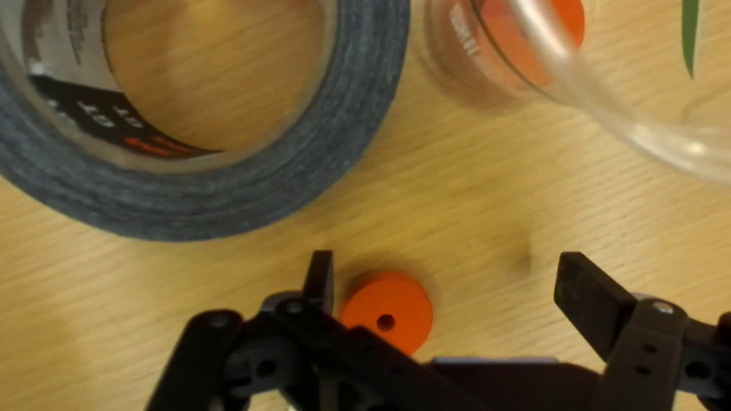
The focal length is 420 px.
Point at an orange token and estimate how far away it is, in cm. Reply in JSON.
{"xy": [386, 307], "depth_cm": 16.3}
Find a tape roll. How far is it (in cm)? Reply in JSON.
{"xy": [214, 203], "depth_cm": 11.2}
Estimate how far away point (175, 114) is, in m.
0.15
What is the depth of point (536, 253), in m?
0.17
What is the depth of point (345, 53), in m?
0.11
